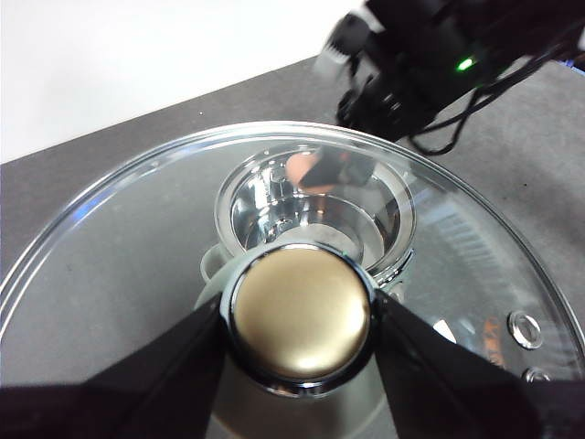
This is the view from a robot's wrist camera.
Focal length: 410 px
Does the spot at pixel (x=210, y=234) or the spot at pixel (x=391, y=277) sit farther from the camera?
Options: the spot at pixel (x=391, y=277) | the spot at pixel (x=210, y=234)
the spot at pixel (x=210, y=234)
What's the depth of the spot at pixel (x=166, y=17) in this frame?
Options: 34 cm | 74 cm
74 cm
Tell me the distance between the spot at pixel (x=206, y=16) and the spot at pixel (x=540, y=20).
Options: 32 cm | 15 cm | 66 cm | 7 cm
66 cm
